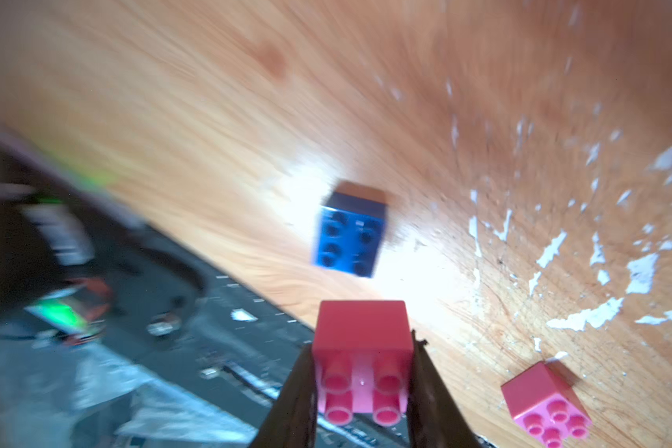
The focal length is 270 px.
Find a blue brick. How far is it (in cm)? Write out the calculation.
Location: (354, 218)
Edges: (320, 227), (380, 242)
Size in the image = √((380 - 320)² + (242 - 227)²) = 62 px
True size ≈ 2.9 cm
Distance = focal length · true size / size in the image = 270 · 2.9 / 62 = 12.6 cm
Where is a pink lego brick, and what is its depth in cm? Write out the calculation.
Location: (362, 340)
Edges: (315, 363), (410, 363)
Size in the image = 410 - 315 = 95 px
True size ≈ 2.9 cm
Distance = focal length · true size / size in the image = 270 · 2.9 / 95 = 8.2 cm
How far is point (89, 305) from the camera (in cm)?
18.4
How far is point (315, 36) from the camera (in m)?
0.115
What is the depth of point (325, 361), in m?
0.081
